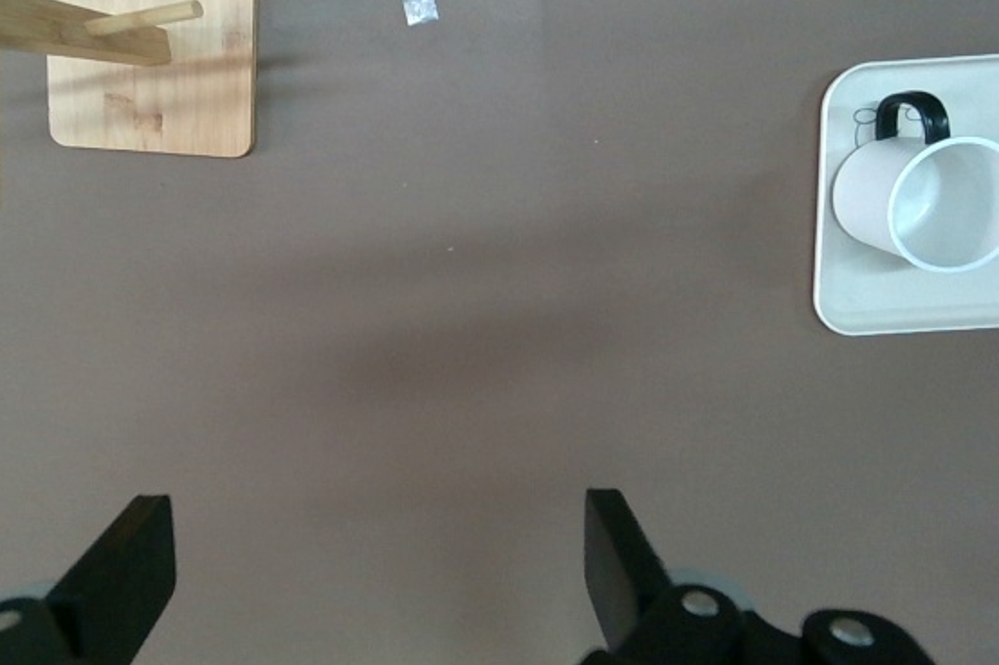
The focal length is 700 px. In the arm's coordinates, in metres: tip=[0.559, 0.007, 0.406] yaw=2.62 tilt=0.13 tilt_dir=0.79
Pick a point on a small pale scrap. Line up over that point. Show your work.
Small pale scrap: pixel (419, 2)
Where the gripper would land: (431, 213)
Gap right in the image ≈ -0.007 m
Gap up in the image ≈ 0.163 m
Image right, in the arm's axes = (cos(yaw), sin(yaw)) = (cos(2.62), sin(2.62)) = (-0.867, 0.498)
Image up, in the arm's axes = (-sin(yaw), cos(yaw)) = (-0.498, -0.867)
Move = gap right * image right + gap up * image up = -0.007 * (-0.867, 0.498) + 0.163 * (-0.498, -0.867) = (-0.075, -0.145) m
Goal = tip + move = (0.559, 0.007) + (-0.075, -0.145) = (0.484, -0.138) m
Distance to move = sqrt((-0.075)^2 + (-0.145)^2) = 0.163 m
Lined up before moving (within 0.02 m)? 0.163 >= 0.02, so no
